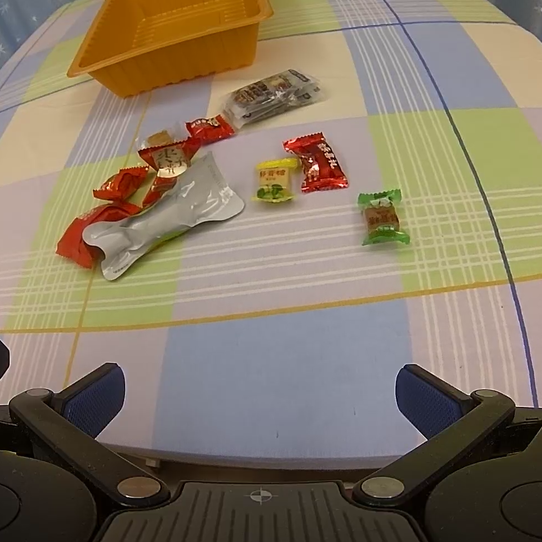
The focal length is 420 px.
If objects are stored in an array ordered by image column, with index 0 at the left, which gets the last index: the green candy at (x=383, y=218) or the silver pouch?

the green candy

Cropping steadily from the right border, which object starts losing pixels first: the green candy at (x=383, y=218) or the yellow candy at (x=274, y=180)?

the green candy

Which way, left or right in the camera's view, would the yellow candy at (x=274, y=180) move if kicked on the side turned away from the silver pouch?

left

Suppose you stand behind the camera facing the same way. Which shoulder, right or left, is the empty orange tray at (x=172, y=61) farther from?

right

